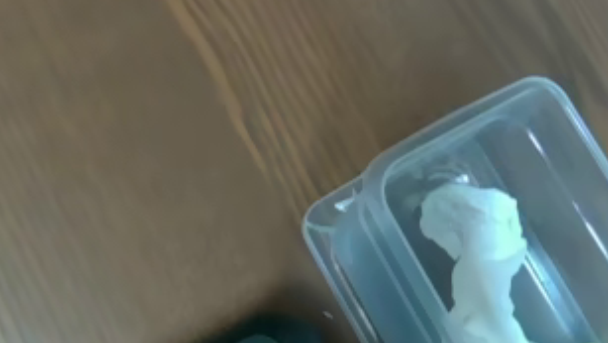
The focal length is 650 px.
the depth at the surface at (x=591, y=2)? 525 millimeters, roughly.
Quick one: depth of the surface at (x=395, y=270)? About 318 millimeters from the camera.
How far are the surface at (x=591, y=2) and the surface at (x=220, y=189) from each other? About 343 millimeters.
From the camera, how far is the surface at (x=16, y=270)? About 343 millimeters.
